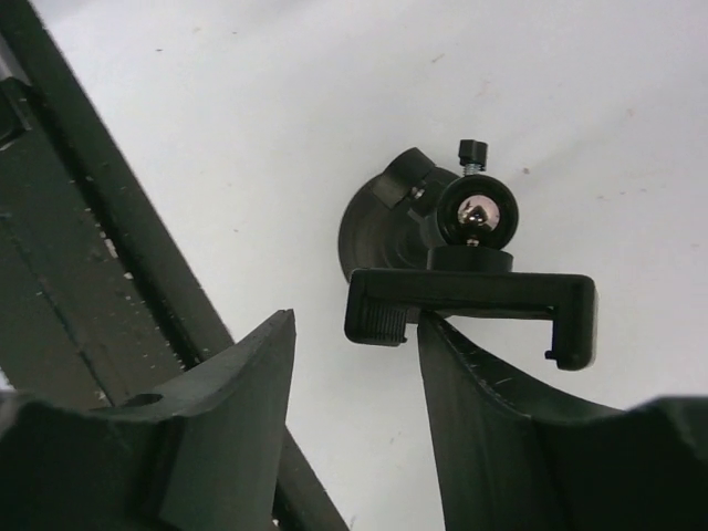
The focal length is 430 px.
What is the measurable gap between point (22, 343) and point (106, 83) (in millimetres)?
205

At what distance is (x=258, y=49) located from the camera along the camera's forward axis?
1.050 feet

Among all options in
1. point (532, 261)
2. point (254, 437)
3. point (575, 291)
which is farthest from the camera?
point (532, 261)

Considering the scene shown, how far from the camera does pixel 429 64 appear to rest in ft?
1.037

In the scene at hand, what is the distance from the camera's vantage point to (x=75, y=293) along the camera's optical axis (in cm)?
31.7

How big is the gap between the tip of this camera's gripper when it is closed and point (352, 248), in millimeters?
163

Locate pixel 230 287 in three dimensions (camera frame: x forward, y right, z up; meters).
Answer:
(0.320, -0.095, -0.014)

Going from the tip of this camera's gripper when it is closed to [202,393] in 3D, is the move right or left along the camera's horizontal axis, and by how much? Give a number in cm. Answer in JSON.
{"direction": "left", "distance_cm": 2.7}

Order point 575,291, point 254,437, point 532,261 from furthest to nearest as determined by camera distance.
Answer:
1. point 532,261
2. point 575,291
3. point 254,437

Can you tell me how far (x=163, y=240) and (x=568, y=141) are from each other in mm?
307

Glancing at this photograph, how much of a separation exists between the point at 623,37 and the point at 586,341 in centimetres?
30.1

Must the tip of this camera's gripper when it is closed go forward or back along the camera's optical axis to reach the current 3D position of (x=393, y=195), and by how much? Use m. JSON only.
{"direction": "forward", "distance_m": 0.019}

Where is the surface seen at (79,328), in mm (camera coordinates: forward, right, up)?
(317, -207, -44)

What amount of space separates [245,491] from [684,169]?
1.189 feet

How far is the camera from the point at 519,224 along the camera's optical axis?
1.028 feet

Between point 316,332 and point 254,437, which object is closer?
point 254,437

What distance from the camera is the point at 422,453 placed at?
1.032ft

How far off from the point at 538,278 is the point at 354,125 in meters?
0.228

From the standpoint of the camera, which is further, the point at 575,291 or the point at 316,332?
the point at 316,332

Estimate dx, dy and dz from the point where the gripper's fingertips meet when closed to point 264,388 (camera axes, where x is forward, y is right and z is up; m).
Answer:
(-0.047, -0.021, -0.012)

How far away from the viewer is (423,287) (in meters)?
0.135

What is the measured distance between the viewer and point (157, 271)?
1.052 ft

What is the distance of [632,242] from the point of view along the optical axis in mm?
311

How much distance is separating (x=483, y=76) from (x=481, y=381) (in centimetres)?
29.0

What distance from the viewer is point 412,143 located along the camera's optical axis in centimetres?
31.6

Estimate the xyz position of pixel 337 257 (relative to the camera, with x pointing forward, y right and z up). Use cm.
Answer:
(31.7, -1.5, 0.8)

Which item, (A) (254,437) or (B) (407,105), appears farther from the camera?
(B) (407,105)
